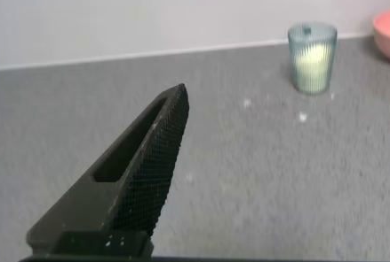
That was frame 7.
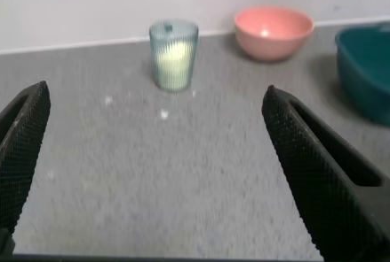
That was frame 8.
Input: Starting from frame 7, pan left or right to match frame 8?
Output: Right.
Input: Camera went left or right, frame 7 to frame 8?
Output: Right.
